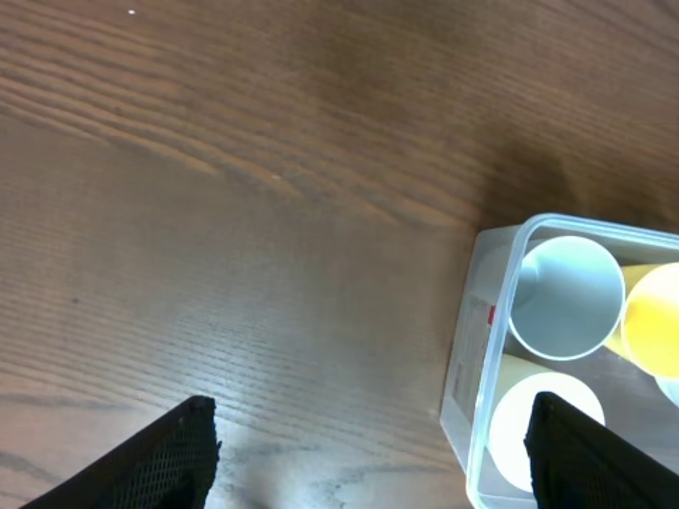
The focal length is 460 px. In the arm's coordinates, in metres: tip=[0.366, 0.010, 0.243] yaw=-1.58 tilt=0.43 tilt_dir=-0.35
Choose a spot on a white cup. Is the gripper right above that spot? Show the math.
White cup: at (572, 290)
Spot straight below the gripper: (309, 282)
Error right in the image ≈ 0.181 m
Error up in the image ≈ -0.001 m
Image right, in the arm's axes = (cos(yaw), sin(yaw)) = (cos(-1.58), sin(-1.58)) = (-0.009, -1.000)
Image up, in the arm's axes = (-sin(yaw), cos(yaw)) = (1.000, -0.009)
Move = error right · image right + error up · image up = 0.181 · (-0.009, -1.000) + (-0.001) · (1.000, -0.009) = (-0.003, -0.181) m
Goal = tip + move = (0.366, 0.010) + (-0.003, -0.181) = (0.363, -0.171) m
Length of the move = √((-0.003)² + (-0.181)²) = 0.181 m
Lined up (within 0.02 m)? 0.181 ≥ 0.02, so no
